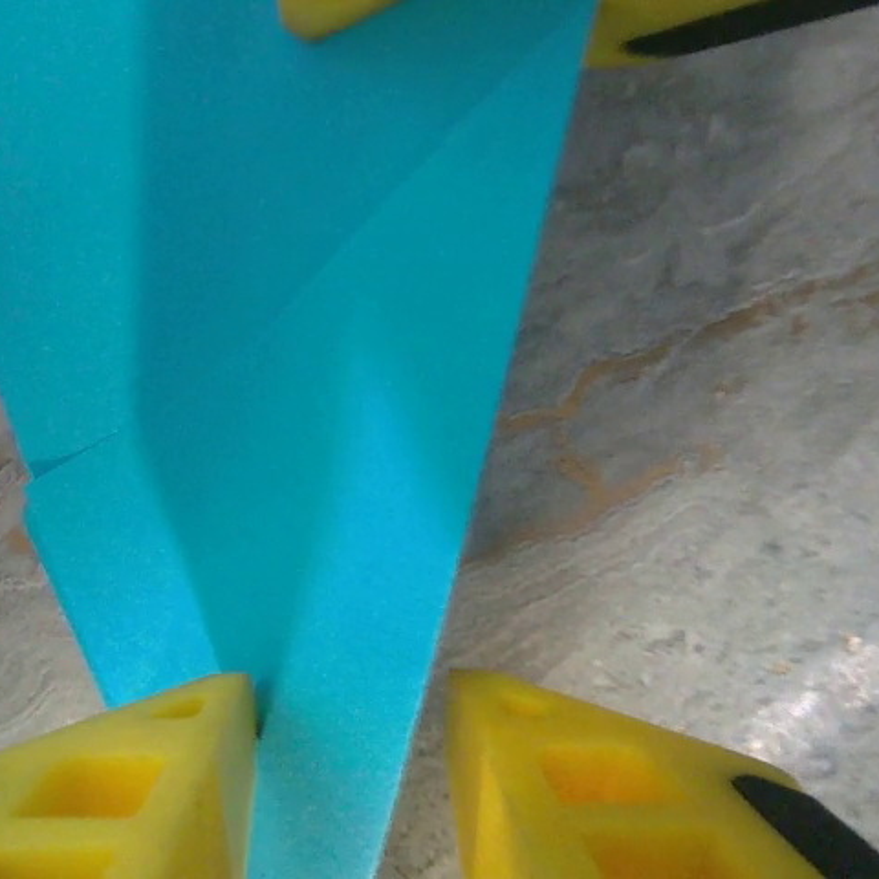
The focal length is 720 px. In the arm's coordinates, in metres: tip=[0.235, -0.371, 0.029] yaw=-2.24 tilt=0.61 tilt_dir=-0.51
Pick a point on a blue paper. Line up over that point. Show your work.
Blue paper: pixel (189, 401)
Where the gripper would land: (345, 710)
Error right in the image ≈ -0.023 m
Error up in the image ≈ 0.042 m
Image right, in the arm's axes = (cos(yaw), sin(yaw)) = (cos(-2.24), sin(-2.24)) = (-0.620, -0.784)
Image up, in the arm's axes = (-sin(yaw), cos(yaw)) = (0.784, -0.620)
Move = error right · image right + error up · image up = -0.023 · (-0.620, -0.784) + 0.042 · (0.784, -0.620) = (0.047, -0.008) m
Target = tip + move = (0.235, -0.371) + (0.047, -0.008) = (0.282, -0.379) m
Length of the move = √(0.047² + (-0.008)²) = 0.048 m
Lined up already (within 0.02 m)? 0.048 ≥ 0.02, so no
